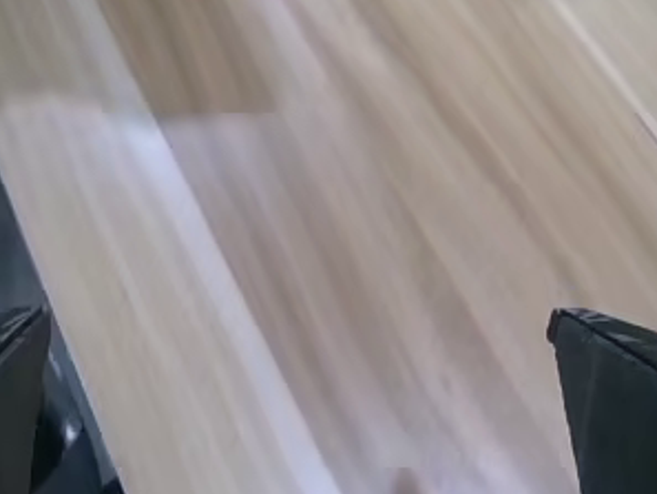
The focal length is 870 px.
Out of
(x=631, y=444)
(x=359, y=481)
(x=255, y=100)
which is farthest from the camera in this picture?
(x=255, y=100)

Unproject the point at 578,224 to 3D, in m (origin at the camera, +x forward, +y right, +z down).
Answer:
(0.266, 0.073, -0.006)

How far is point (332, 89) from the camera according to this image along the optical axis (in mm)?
288

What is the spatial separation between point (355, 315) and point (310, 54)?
9.4cm

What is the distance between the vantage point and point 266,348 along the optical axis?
0.250 metres

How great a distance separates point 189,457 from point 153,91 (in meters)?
0.122

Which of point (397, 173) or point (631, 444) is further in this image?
point (397, 173)

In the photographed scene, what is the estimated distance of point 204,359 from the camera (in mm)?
249

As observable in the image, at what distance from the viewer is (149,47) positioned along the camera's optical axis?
296mm

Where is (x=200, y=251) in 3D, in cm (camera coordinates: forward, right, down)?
(26.4, -3.9, 0.1)

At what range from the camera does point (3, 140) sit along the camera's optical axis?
280mm

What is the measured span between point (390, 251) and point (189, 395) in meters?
0.073

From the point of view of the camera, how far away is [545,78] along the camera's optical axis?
28.9 centimetres

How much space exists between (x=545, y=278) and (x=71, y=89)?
0.533 ft

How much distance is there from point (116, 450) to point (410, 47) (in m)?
0.159

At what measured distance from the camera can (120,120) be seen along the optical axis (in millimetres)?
284

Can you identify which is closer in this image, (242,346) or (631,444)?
(631,444)

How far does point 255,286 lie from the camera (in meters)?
0.259

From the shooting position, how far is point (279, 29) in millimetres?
299

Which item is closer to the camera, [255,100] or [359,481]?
[359,481]

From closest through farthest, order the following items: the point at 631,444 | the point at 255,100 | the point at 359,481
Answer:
the point at 631,444
the point at 359,481
the point at 255,100

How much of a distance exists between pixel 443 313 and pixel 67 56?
15.3cm

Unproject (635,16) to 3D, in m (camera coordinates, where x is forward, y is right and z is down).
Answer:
(0.298, 0.098, -0.074)
